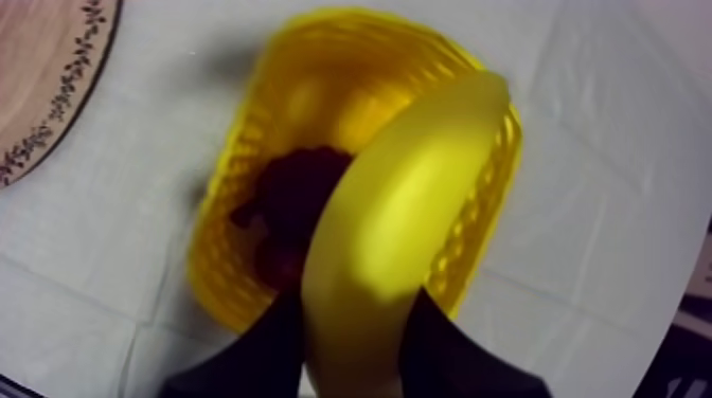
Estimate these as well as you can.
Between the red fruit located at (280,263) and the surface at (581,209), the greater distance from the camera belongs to the surface at (581,209).
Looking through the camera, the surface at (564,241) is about 40.4 centimetres away.
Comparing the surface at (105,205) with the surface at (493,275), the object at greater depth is the surface at (493,275).
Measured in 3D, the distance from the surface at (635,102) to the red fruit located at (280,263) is 42.8 centimetres.
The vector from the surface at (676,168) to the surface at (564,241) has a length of 23.2 centimetres.
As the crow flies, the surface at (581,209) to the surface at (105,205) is 45.8 centimetres.
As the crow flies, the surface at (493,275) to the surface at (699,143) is 40.3 centimetres.
